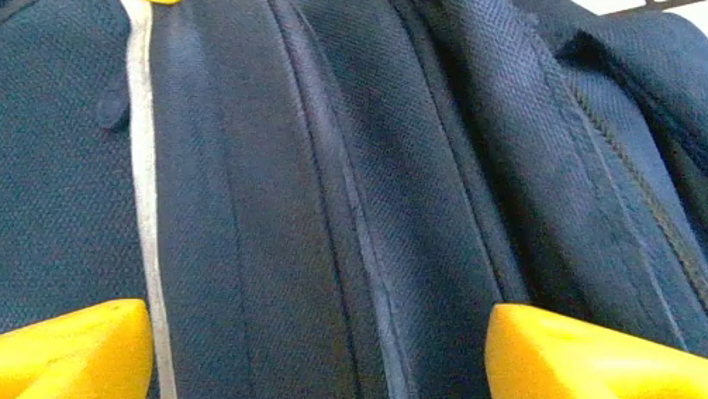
**Question:** On a centred gripper, which side is a bumper pad against the bag at column 589, row 140 least needed, right or left? Answer in JSON.
**Answer:** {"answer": "left"}

**Question:** If the gripper slid straight sideways into the reflective strip at column 138, row 9, which side of the reflective strip at column 138, row 9, as the camera sees it, would not take the hit, right or left? Answer in JSON.
**Answer:** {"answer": "left"}

